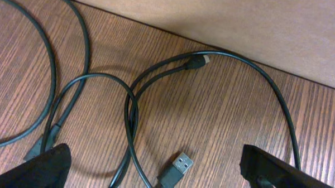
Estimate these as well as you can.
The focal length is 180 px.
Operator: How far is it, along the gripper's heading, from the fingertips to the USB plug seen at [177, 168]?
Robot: 3.3 cm
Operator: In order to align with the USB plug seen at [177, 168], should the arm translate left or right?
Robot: right
